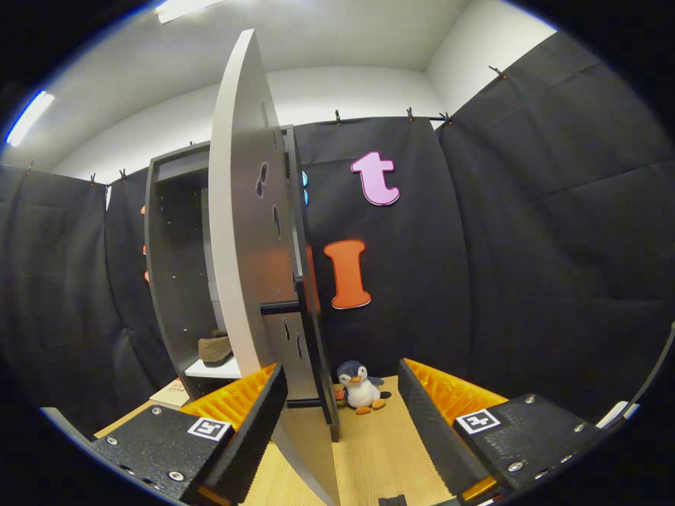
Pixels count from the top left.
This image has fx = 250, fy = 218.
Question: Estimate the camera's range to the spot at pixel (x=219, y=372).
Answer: 18 in.

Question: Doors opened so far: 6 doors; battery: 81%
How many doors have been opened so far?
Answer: 6 doors

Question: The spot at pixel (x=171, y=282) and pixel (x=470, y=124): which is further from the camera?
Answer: Pixel (x=470, y=124).

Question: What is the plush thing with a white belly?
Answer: It is a toy penguin.

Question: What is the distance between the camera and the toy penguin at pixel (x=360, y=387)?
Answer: 26 in.

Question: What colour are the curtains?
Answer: The curtains are black.

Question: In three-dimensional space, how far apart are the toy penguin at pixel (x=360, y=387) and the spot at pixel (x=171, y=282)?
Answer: 25 in.

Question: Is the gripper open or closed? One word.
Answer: Open

